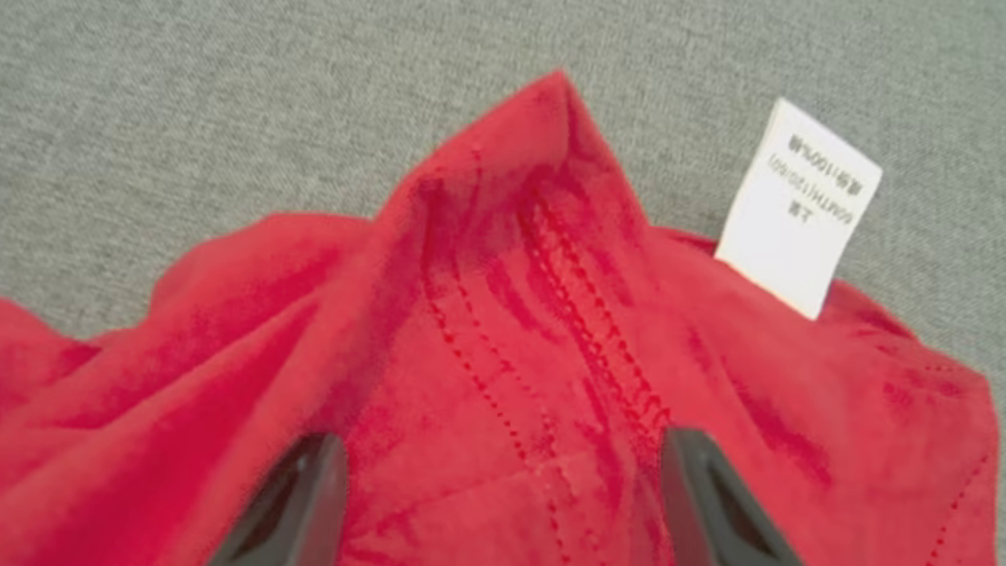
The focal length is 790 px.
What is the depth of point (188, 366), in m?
0.119
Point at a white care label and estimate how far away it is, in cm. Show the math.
Pixel: (811, 181)
Endpoints: (761, 285), (832, 132)
Size in pixels = √((832 - 761)² + (285 - 132)²) = 169 px
Actual size ≈ 2.9 cm
Distance = focal length × actual size / size in pixels = 790 × 2.9 / 169 = 13.6 cm
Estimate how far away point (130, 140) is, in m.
0.153
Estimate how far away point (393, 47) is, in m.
0.173
